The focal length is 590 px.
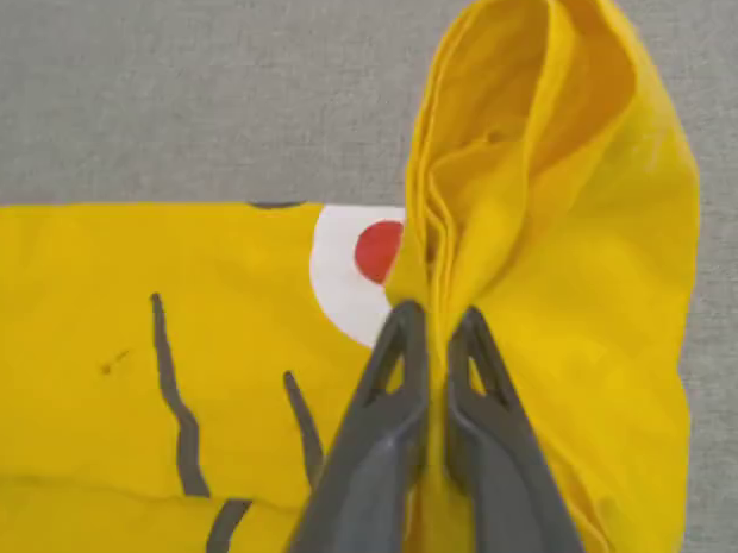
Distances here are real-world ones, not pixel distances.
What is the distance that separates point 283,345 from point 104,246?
7.8 cm

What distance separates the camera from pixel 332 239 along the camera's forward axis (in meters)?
0.193

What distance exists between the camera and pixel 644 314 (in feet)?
0.436

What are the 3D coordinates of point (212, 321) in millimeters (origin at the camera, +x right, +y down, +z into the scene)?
(-50, 15, 196)

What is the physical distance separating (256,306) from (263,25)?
12.8 cm

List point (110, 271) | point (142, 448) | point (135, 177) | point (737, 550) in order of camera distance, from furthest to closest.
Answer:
point (135, 177), point (110, 271), point (142, 448), point (737, 550)

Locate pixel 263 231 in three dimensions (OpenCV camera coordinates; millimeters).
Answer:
(-35, -15, 201)

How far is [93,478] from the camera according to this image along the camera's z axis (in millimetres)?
188

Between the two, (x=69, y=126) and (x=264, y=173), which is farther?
(x=69, y=126)

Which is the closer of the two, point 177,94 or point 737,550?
point 737,550

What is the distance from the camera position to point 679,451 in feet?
0.466

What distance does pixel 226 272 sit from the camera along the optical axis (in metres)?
0.200

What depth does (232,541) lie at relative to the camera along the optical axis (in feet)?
0.575

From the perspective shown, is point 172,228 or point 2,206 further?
point 2,206

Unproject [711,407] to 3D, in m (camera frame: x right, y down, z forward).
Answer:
(0.099, 0.038, 0.162)

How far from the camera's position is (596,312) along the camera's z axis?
0.129 m

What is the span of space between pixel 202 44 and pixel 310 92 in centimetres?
5.8

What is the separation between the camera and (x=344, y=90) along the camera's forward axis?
0.742 ft

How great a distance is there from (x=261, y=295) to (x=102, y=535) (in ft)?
0.282

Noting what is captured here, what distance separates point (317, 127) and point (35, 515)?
0.522ft

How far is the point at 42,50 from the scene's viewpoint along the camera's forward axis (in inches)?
10.72

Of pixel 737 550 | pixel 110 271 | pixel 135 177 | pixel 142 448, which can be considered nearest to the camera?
pixel 737 550

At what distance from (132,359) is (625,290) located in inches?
6.02
